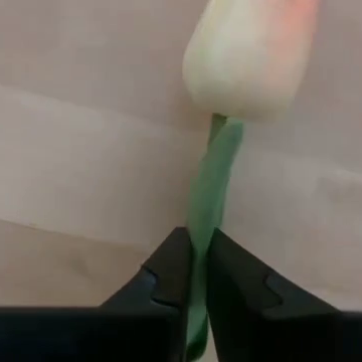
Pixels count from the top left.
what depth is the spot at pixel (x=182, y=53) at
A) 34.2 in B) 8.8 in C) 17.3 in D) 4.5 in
D
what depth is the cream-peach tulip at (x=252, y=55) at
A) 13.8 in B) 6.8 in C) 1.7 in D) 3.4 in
D
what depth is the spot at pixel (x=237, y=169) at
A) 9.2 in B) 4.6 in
B
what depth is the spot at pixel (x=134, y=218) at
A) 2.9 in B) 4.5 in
B
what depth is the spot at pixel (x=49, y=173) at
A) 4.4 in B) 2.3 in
A
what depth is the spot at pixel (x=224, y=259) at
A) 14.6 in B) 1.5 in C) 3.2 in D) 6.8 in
C
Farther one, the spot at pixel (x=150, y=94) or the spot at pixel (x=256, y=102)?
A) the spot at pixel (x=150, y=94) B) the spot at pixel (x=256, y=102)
A
